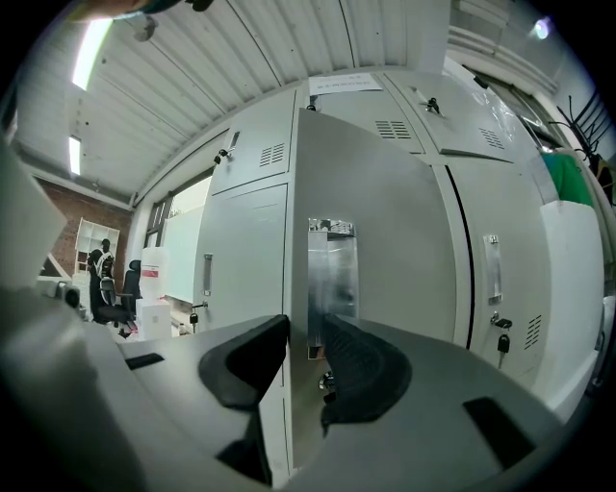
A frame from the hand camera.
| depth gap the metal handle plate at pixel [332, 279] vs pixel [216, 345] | 6 cm |
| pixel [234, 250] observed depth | 31 cm |
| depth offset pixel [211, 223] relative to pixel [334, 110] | 8 cm |
